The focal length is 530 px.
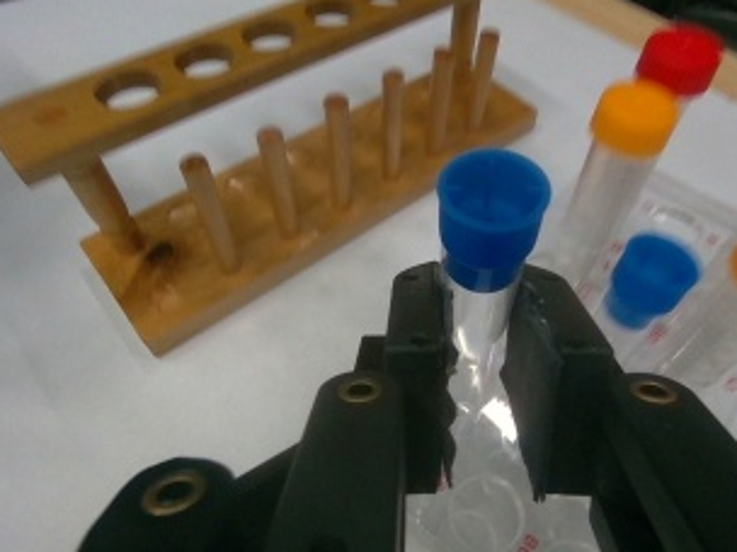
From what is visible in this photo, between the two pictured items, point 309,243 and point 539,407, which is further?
point 309,243

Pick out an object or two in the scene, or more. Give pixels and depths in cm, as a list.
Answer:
- blue-capped tube (490,226): 6.6 cm

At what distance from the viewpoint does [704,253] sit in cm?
16.5

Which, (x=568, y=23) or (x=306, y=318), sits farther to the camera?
(x=568, y=23)

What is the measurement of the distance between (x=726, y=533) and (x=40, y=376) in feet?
0.809

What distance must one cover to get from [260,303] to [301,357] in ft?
0.113

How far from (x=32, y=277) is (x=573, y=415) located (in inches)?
10.24

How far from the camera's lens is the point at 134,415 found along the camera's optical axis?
8.48 inches

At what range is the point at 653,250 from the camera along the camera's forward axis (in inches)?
4.29

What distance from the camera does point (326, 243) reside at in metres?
0.251

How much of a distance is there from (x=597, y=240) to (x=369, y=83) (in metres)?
0.224

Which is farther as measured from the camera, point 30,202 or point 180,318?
point 30,202

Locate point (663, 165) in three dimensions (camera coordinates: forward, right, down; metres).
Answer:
(0.292, 0.173, -0.065)

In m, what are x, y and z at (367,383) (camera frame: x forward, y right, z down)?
(0.071, 0.000, 0.014)

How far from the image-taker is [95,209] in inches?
8.61

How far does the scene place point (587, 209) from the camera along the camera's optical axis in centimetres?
15.8

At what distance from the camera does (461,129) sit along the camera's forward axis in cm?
28.9

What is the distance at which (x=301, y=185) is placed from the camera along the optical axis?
0.267 m
